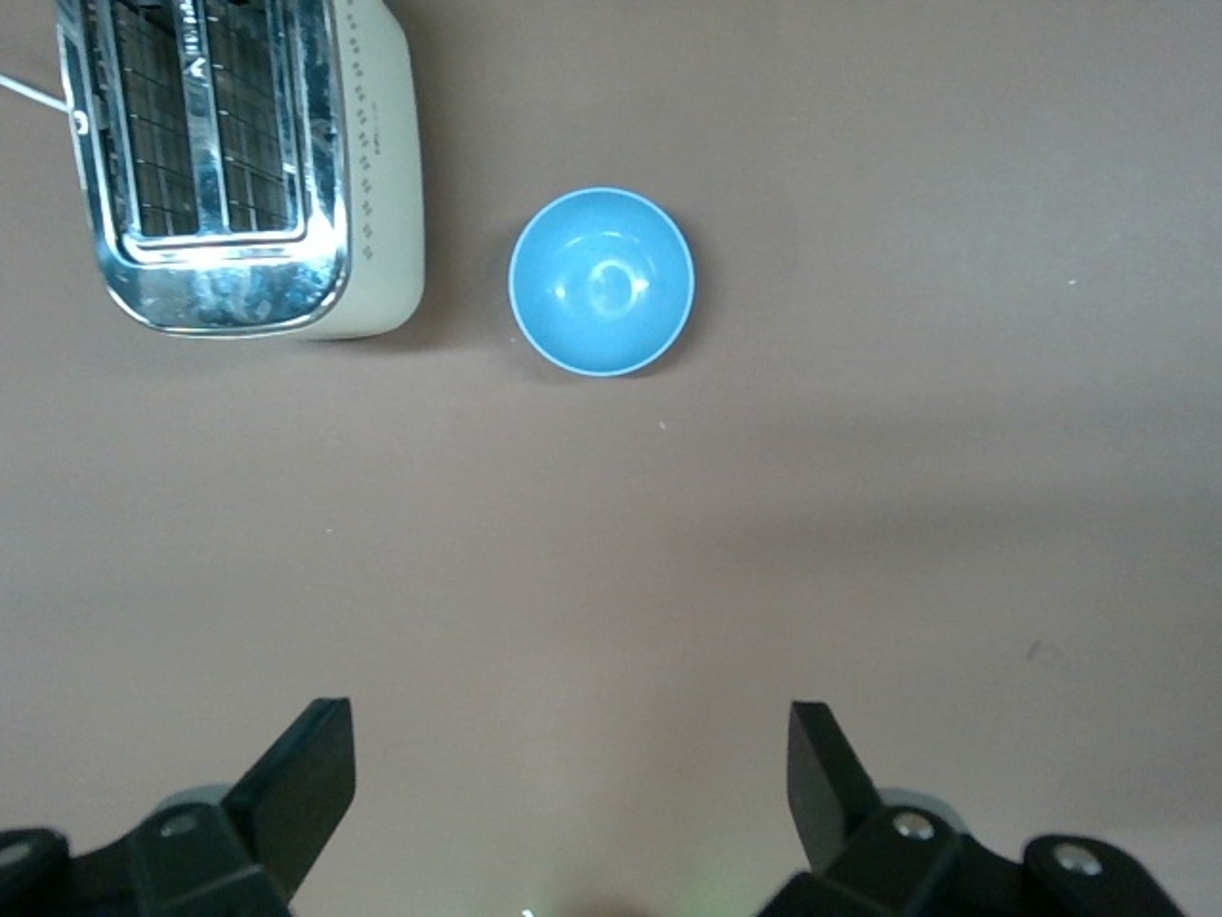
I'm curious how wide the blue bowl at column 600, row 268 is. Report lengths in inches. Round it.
5 inches
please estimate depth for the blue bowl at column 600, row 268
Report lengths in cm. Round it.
59 centimetres
